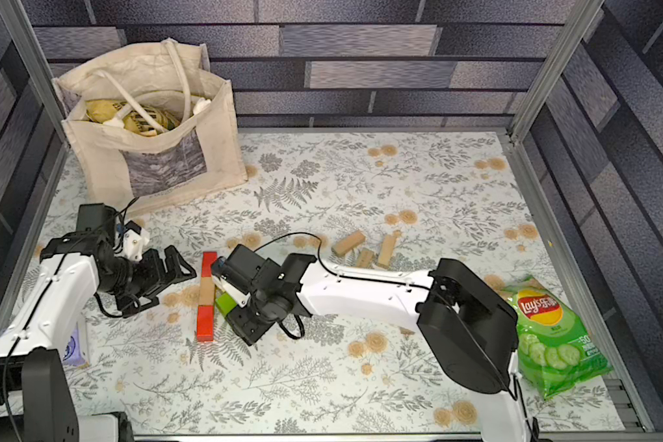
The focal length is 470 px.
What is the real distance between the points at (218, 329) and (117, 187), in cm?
35.4
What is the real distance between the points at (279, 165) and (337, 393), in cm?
53.7
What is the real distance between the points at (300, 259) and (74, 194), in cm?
67.7
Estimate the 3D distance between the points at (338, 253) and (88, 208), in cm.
51.7
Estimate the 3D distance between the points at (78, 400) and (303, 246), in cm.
51.1
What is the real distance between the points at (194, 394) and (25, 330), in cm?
43.8
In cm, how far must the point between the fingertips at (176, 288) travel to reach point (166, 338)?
11.3
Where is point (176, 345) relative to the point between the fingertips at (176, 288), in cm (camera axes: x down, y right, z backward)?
11.4, -0.5, -2.7
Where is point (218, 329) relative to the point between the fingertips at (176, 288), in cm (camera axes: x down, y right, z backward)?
9.0, 7.1, -4.5
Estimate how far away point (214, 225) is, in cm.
105.3
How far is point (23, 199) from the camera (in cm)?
108.3
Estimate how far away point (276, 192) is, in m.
1.113
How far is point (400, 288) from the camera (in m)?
0.542
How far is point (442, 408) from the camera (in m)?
0.816
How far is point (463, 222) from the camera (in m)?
1.063
